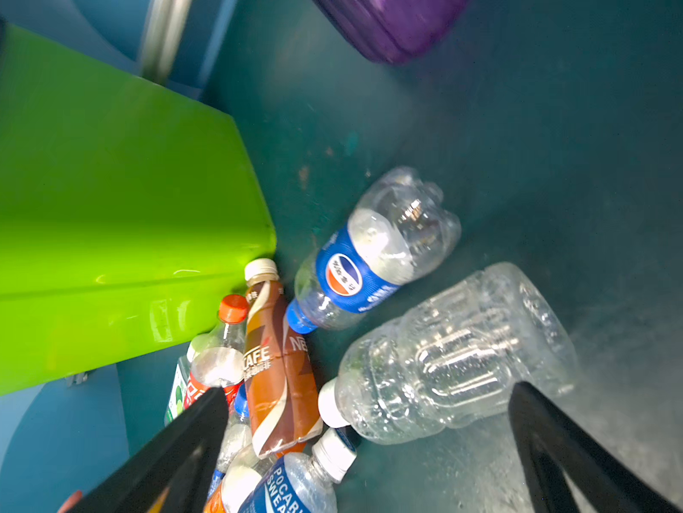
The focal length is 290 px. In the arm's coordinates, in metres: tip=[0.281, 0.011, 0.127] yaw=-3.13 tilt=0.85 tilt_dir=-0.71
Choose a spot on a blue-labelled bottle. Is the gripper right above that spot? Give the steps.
Blue-labelled bottle: pixel (398, 237)
Going straight down, the gripper lands at: (437, 351)
Offset right in the image ~ -0.023 m
Offset up in the image ~ 0.054 m
Image right, in the arm's axes = (cos(yaw), sin(yaw)) = (cos(-3.13), sin(-3.13)) = (-1.000, -0.012)
Image up, in the arm's axes = (-sin(yaw), cos(yaw)) = (0.012, -1.000)
Move = offset right * image right + offset up * image up = -0.023 * (-1.000, -0.012) + 0.054 * (0.012, -1.000) = (0.024, -0.054) m
Target = tip + move = (0.281, 0.011) + (0.024, -0.054) = (0.305, -0.043) m
Length of the move = sqrt(0.024**2 + (-0.054)**2) = 0.059 m
Lined up (within 0.02 m)? 0.059 >= 0.02, so no
